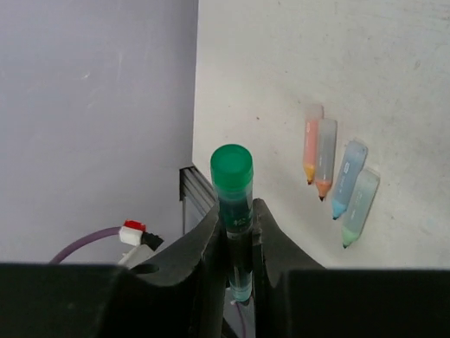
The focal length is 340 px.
the green cap near 232,159 est. width: 0.4 inches
farther of the blue pen near 356,152 and the green cap near 232,159: the blue pen
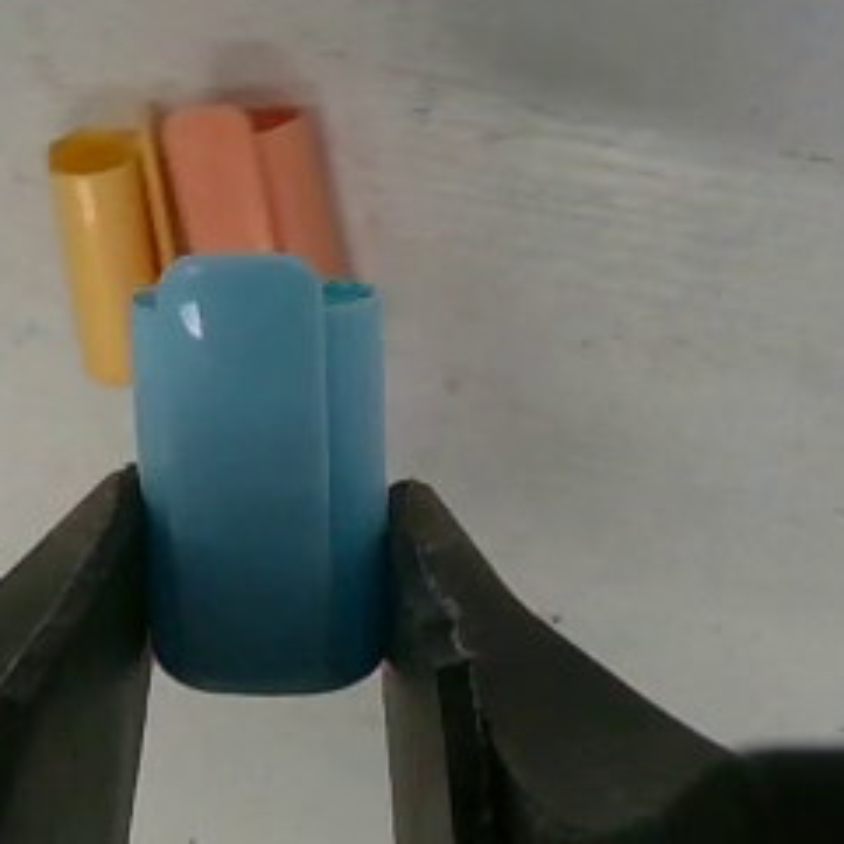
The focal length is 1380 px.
the blue cap near 253,355 est. width: 0.9 inches
